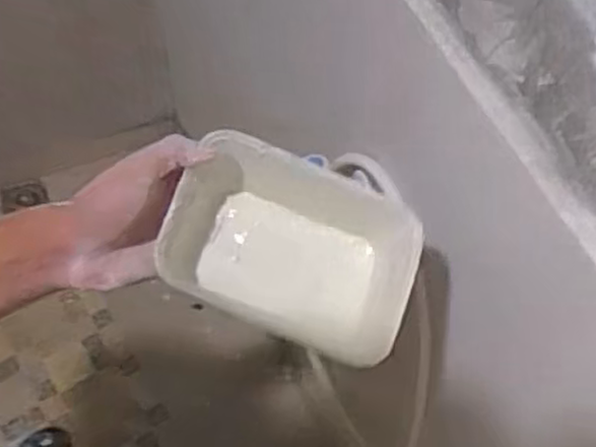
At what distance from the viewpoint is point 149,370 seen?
61.16 inches

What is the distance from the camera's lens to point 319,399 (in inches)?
58.39

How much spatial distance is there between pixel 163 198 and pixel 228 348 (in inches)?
41.25

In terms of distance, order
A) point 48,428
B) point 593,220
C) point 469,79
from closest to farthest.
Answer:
point 593,220 < point 469,79 < point 48,428

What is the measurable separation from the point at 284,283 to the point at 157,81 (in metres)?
1.132

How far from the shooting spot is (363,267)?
57.0 centimetres

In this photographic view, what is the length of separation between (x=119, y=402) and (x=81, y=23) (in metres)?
0.780

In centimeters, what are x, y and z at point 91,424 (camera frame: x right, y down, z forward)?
(-41.8, 40.7, 150.5)

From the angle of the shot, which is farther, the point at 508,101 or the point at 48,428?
the point at 48,428

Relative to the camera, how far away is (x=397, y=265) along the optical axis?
1.757ft

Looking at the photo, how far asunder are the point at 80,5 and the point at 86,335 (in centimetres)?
69.0

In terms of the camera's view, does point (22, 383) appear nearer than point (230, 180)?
No

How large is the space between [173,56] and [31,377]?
0.738 metres

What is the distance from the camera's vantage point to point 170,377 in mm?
1545

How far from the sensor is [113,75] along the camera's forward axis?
1.566 m

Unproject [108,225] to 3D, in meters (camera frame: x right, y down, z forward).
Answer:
(-0.129, 0.001, 0.506)

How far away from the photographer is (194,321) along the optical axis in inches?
62.29

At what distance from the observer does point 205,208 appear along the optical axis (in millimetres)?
560

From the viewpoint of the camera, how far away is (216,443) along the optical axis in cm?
147.7

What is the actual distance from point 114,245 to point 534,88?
0.309 metres

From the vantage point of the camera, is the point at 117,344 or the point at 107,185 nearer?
the point at 107,185

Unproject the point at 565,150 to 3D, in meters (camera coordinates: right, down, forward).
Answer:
(0.174, -0.047, 0.471)

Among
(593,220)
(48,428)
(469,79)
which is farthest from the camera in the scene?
(48,428)
